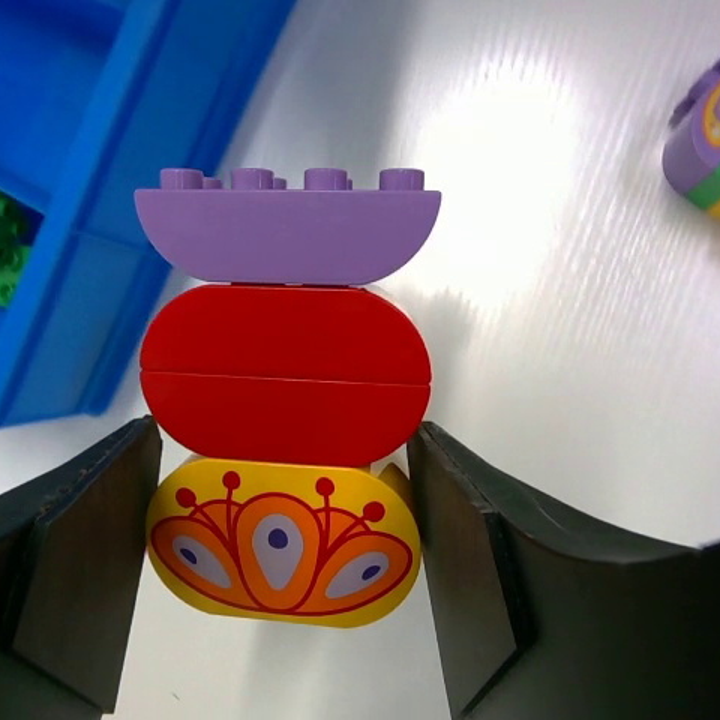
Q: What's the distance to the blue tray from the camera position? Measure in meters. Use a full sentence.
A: Looking through the camera, the blue tray is about 0.293 m away.
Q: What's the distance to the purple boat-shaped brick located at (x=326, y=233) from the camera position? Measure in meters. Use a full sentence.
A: Looking through the camera, the purple boat-shaped brick located at (x=326, y=233) is about 0.116 m away.
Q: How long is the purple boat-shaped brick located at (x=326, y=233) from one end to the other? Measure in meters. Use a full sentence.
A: Judging from the image, the purple boat-shaped brick located at (x=326, y=233) is about 0.059 m long.
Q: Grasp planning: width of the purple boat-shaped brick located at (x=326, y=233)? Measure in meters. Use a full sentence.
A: In reality, the purple boat-shaped brick located at (x=326, y=233) is 0.018 m wide.
